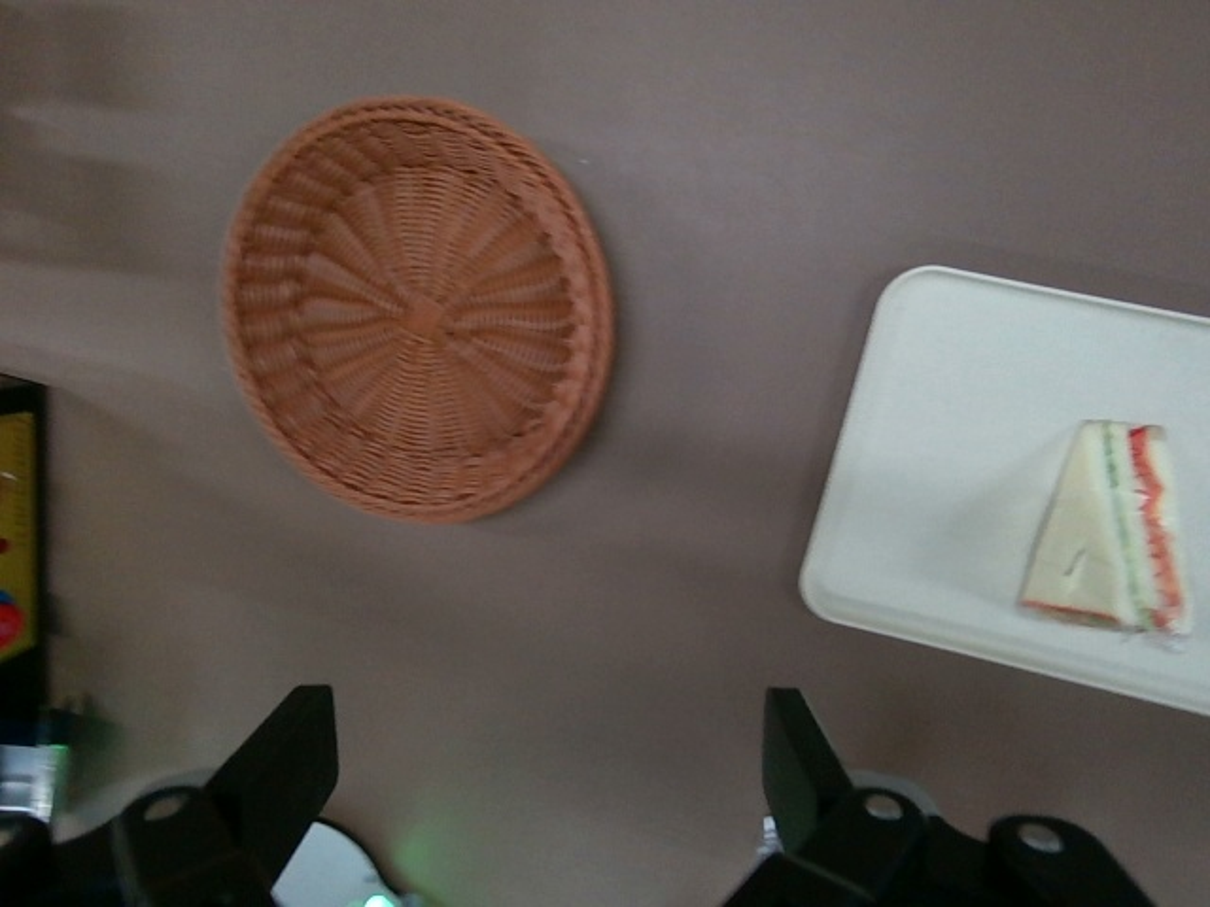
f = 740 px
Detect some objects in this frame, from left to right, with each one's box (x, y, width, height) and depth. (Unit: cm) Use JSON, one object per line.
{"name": "black and yellow box", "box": [0, 374, 47, 348], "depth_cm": 66.0}
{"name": "brown wicker basket", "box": [225, 98, 389, 424], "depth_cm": 55.0}
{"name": "white plastic tray", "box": [802, 266, 408, 448], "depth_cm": 50.7}

